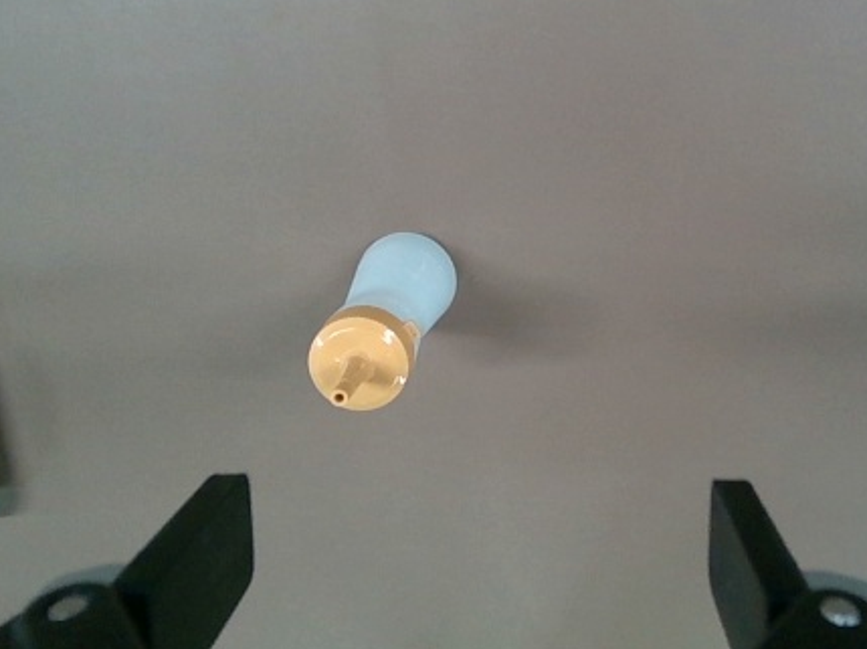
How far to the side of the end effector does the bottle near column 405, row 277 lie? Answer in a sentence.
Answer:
Compared with the fingertips, the bottle near column 405, row 277 sits off to the side by 6.9 cm left.
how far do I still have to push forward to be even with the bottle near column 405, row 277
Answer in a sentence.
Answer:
The forward offset of the bottle near column 405, row 277 from the gripper's fingertips along the tool axis is 32.2 cm.
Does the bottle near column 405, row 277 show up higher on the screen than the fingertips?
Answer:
Yes.
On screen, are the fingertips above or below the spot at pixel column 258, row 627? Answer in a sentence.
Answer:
The fingertips appear above the spot at pixel column 258, row 627 in the picture.
